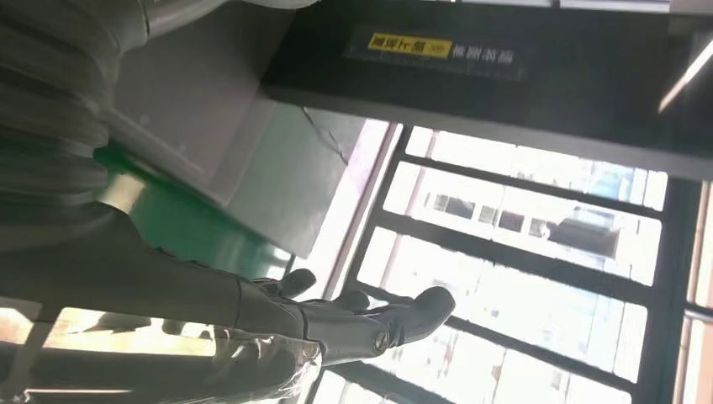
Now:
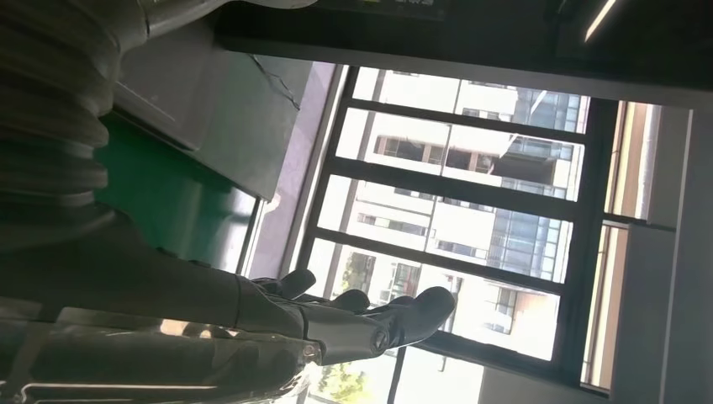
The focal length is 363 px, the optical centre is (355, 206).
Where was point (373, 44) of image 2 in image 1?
[435, 103]
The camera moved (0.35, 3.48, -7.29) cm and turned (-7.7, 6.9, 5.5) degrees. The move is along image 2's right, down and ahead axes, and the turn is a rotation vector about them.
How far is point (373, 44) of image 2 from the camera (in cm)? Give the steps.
Same point in image 1: (435, 103)
Lens distortion: small
Corrected for the turn = (435, 103) rotated by (7.7, -6.9, -5.5) degrees = (380, 45)
Shift in x = 380 - 373 = 7 px, too small to triangulate
Depth by eye ≈ 42.6 cm
